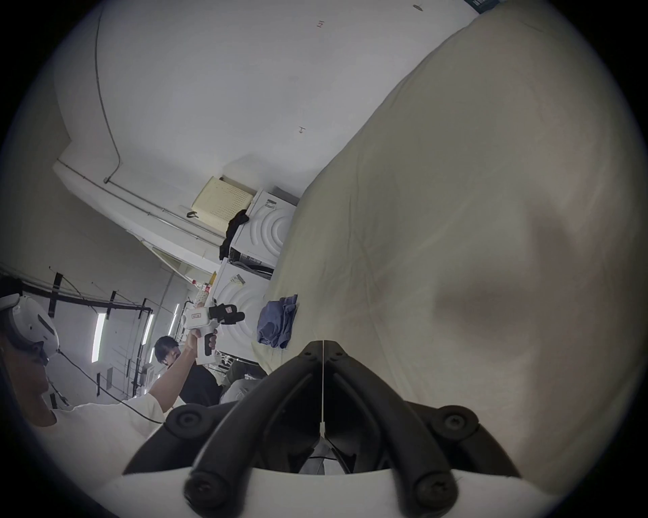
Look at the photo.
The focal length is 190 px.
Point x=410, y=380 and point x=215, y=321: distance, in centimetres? 60.4 centimeters
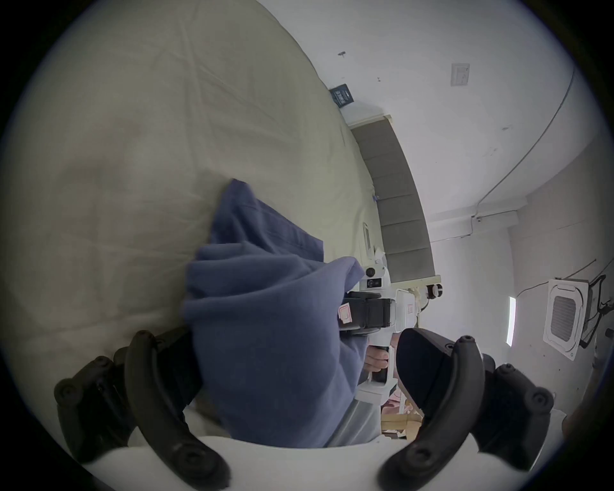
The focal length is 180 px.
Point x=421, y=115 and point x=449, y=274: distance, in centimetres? 436.2 centimeters
